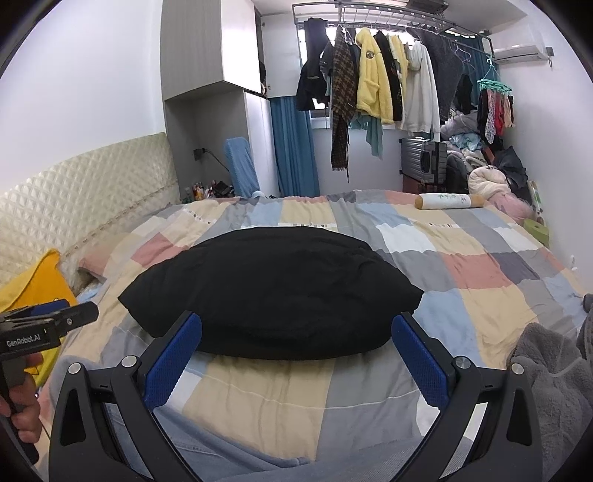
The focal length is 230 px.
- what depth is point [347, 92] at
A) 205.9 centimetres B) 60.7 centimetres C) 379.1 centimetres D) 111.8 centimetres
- D
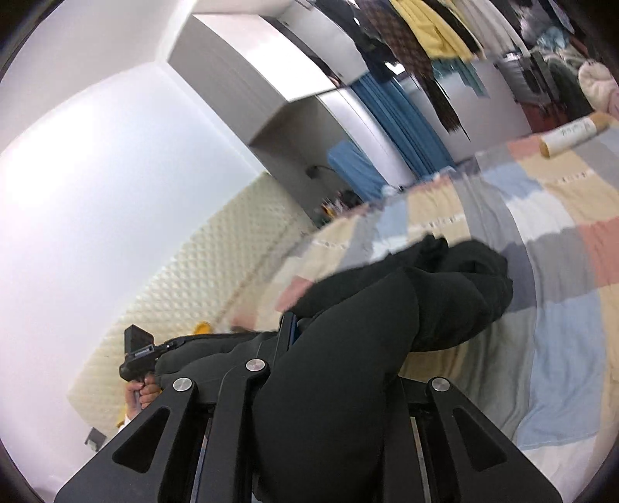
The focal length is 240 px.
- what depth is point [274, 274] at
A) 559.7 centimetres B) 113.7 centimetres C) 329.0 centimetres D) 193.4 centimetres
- B
